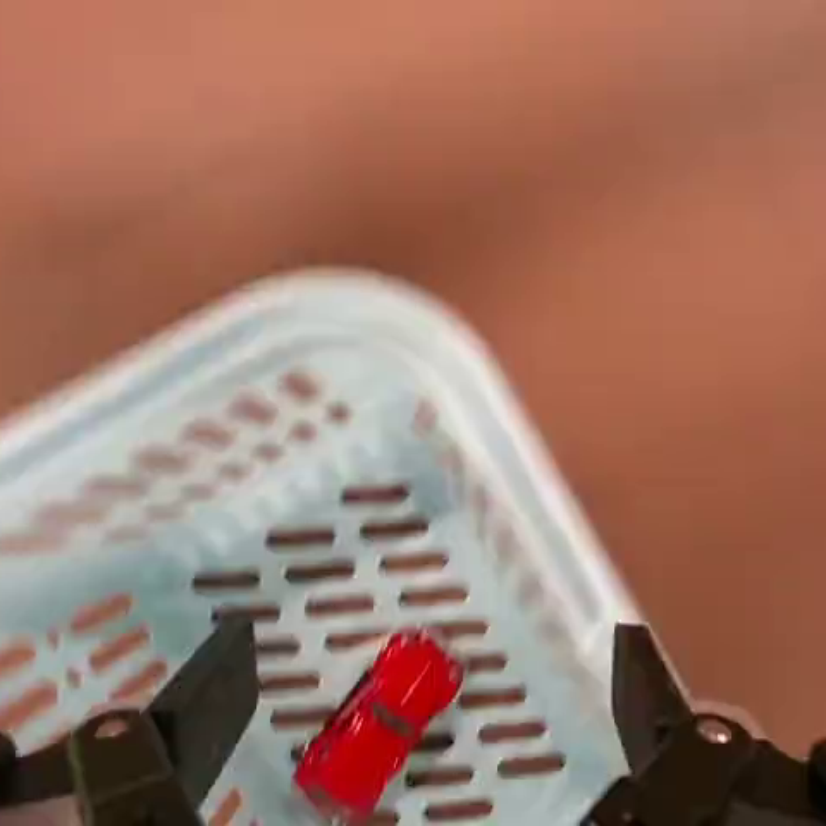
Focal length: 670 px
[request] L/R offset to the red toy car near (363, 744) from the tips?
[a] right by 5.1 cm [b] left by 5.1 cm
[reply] b
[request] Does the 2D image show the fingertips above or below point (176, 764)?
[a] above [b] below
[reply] a
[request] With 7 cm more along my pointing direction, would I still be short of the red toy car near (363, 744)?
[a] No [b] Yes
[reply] b
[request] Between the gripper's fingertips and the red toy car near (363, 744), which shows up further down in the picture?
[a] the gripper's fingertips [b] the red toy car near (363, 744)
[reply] b
